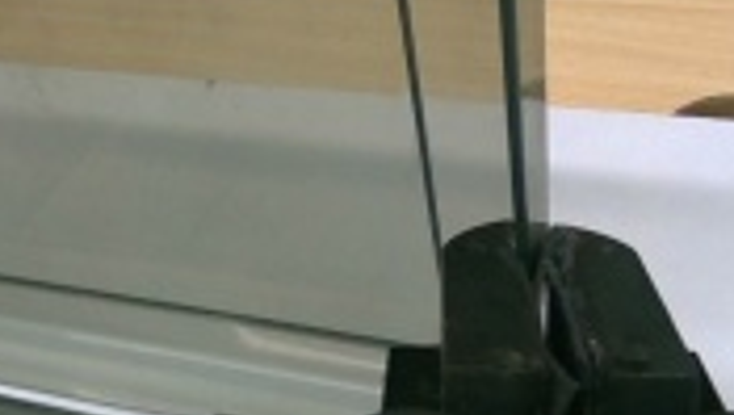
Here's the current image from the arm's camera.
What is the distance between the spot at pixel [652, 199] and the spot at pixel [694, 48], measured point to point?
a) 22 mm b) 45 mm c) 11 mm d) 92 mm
d) 92 mm
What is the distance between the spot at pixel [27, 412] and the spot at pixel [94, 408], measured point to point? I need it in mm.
12 mm
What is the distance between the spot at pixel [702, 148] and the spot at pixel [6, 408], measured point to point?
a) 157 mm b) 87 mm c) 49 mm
a) 157 mm
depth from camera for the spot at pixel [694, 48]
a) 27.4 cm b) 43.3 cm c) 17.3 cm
a) 27.4 cm
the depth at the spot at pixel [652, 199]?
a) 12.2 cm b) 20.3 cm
b) 20.3 cm
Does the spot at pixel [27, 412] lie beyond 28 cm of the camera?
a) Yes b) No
b) No
